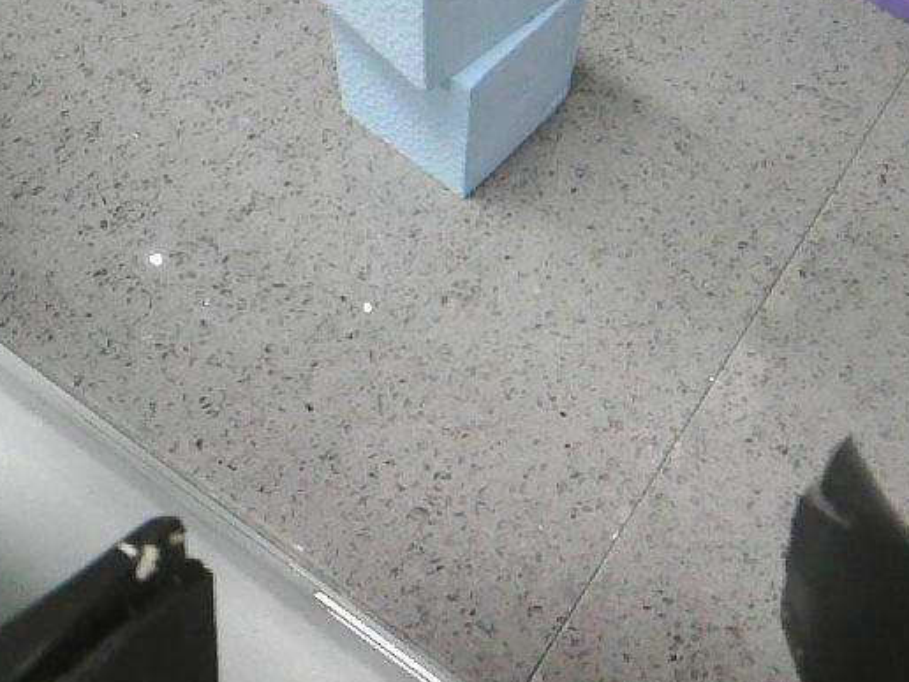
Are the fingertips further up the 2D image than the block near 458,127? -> no
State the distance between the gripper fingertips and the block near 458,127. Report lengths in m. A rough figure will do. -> around 0.19 m
